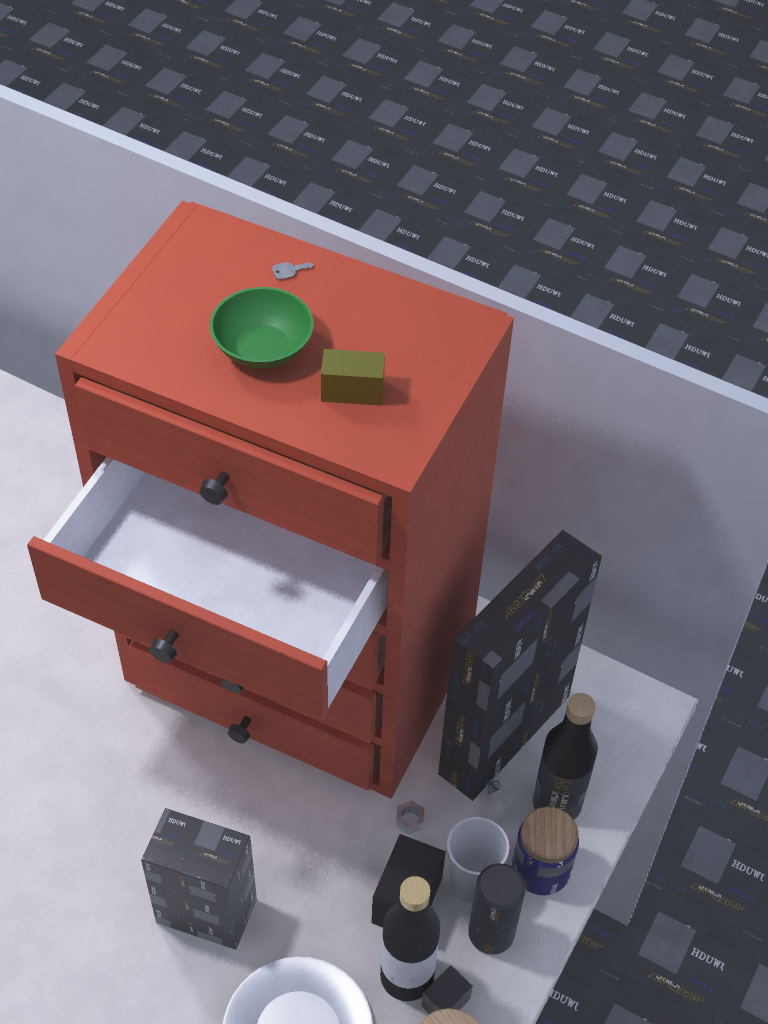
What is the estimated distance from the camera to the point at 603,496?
6.281 ft

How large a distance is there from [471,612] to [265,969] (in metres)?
0.49

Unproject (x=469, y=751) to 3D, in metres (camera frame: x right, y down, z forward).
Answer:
(0.098, 0.275, 1.781)

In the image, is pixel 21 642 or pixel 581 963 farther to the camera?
pixel 581 963

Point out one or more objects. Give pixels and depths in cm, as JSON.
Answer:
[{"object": "bowl", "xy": [261, 326], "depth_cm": 149.4}, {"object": "bottle", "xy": [568, 759], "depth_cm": 172.9}]

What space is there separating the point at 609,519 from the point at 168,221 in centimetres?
68.7

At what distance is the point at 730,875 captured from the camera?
2.80m

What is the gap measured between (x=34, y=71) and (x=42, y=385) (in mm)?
1998

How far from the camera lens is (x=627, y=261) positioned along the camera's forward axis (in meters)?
3.74

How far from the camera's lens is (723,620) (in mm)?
1969

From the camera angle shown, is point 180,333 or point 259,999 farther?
point 259,999

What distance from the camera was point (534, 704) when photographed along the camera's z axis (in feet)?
6.03

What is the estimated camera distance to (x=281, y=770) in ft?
6.17

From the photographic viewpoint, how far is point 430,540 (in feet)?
5.03

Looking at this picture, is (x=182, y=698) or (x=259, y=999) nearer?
(x=259, y=999)

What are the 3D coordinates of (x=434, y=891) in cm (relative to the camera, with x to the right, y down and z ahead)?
(5.7, 43.1, 176.4)

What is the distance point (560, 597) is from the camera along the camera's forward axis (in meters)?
1.67

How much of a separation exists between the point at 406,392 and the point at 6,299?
41.10 inches
